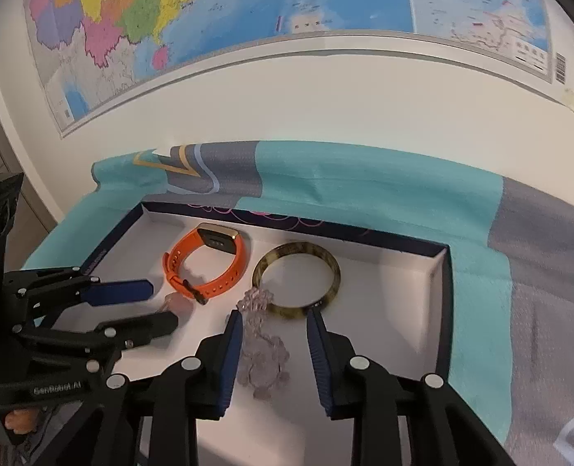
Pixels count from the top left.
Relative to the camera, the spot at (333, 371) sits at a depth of 0.073 m.
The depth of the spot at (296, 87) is 0.216 m.
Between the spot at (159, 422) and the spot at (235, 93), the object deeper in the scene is the spot at (235, 93).
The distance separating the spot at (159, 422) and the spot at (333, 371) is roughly 0.056 m.
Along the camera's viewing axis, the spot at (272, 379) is 0.126 m out.
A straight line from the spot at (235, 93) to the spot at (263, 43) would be 0.068 m long.
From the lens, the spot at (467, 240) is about 0.175 m away.
